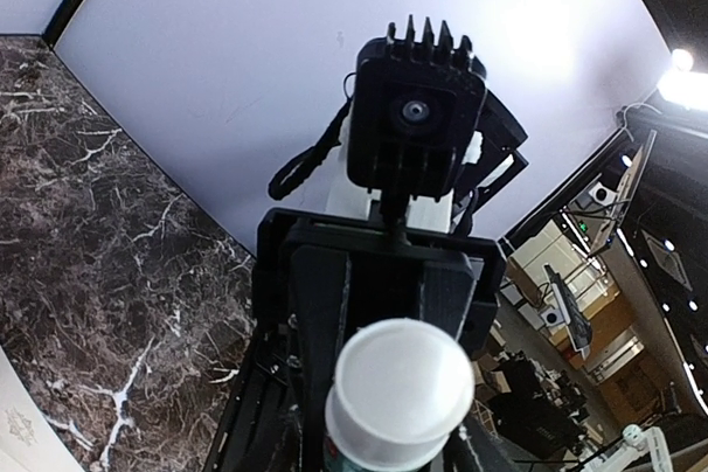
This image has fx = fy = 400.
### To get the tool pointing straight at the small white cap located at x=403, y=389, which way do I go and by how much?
right by 0.4 centimetres; up by 3.2 centimetres

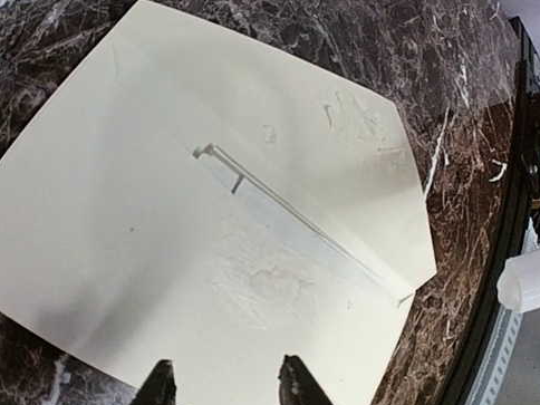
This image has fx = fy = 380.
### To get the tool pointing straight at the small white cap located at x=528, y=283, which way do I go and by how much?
right by 9.9 centimetres; up by 1.4 centimetres

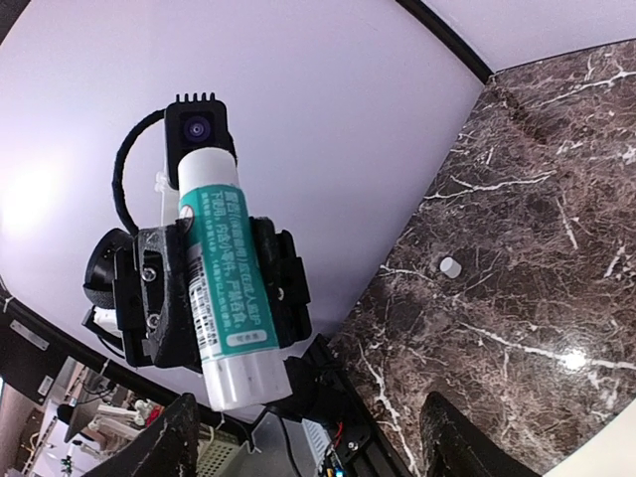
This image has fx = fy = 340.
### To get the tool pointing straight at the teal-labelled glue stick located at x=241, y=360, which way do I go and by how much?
left by 1.8 centimetres; up by 2.3 centimetres

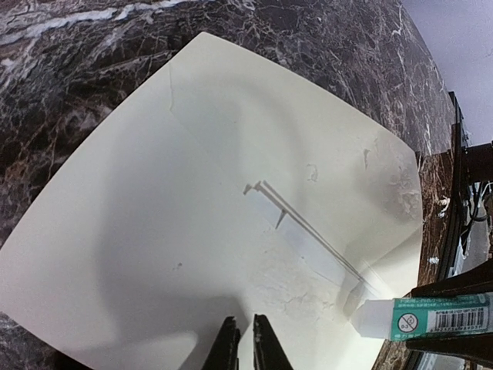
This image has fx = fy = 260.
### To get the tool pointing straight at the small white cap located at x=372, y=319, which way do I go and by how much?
right by 6.2 centimetres; down by 1.6 centimetres

